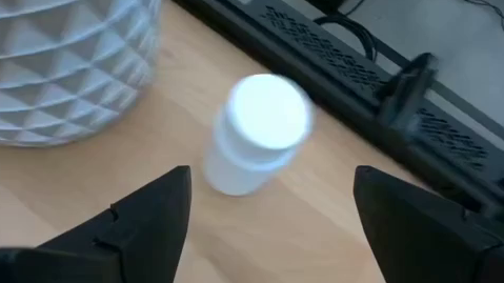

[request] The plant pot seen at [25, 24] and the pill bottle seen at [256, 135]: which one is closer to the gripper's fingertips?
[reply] The pill bottle
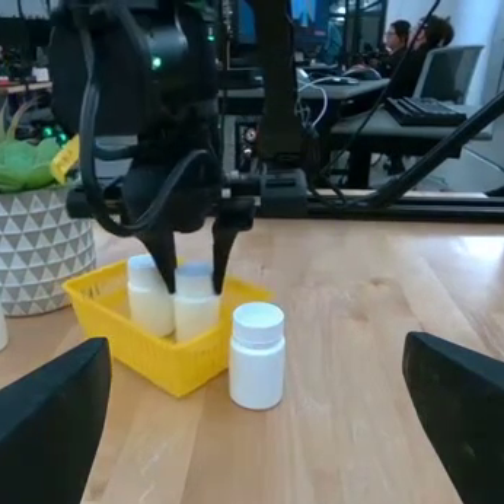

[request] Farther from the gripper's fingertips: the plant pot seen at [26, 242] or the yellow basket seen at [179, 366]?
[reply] The plant pot
